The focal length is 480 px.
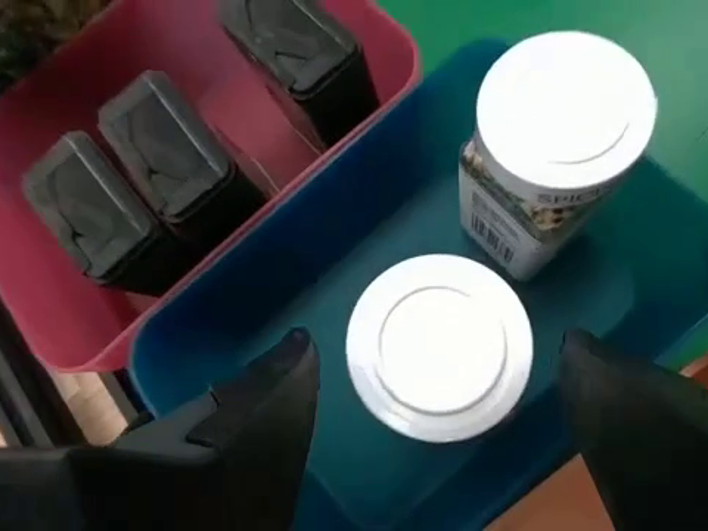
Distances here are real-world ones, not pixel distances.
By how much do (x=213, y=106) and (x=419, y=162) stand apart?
0.132 metres

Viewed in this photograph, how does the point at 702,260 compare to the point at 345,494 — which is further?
the point at 345,494

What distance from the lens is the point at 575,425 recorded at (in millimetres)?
91

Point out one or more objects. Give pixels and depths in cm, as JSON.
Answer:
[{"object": "white-topped jar", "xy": [441, 347], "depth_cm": 11.5}]

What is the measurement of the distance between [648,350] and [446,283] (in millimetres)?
93

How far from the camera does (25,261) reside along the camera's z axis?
0.728 feet

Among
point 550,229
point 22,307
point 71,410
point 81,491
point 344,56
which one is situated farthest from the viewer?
point 71,410

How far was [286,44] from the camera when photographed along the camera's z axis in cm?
17.8

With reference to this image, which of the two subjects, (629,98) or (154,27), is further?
(154,27)

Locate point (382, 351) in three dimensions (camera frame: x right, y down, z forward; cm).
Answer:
(0.7, 2.1, 11.8)

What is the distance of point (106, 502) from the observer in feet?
0.132

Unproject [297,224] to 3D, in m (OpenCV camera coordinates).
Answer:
(-0.022, -0.016, 0.196)

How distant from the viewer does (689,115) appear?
213mm

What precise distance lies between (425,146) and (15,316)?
0.181 meters

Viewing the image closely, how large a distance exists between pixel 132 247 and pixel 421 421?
4.69 inches

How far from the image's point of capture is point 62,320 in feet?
0.709

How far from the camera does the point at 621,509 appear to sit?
0.076 m

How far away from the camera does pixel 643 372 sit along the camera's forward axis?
76mm
